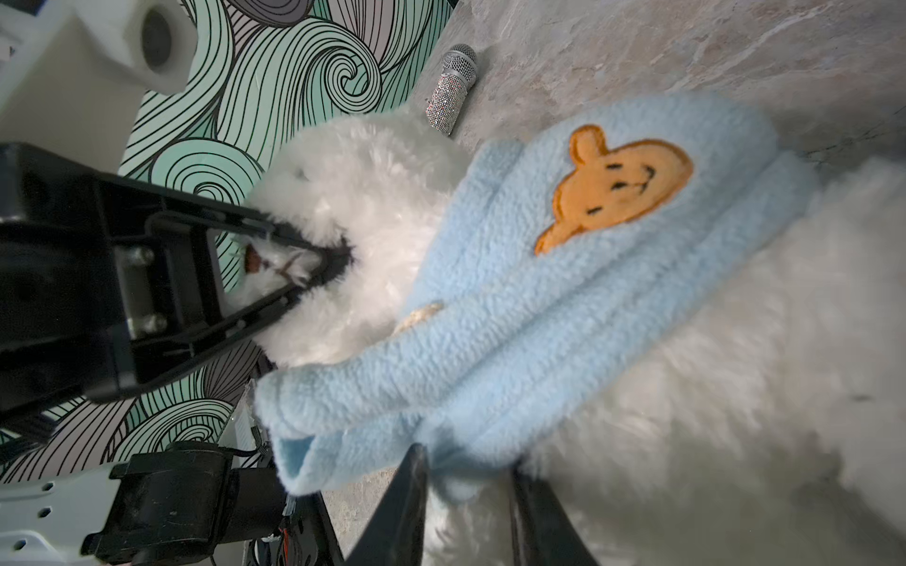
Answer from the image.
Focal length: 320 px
For moving the light blue garment near (542, 325) to the glittery silver microphone, state the direction in the image: up or down.
A) up
B) down
A
The light blue garment near (542, 325) doesn't move, so does the glittery silver microphone have to travel farther from the camera or closer to the camera to get to it?
A) farther
B) closer
B
gripper left or right of the light blue garment near (542, 325)?
A) right
B) left
B
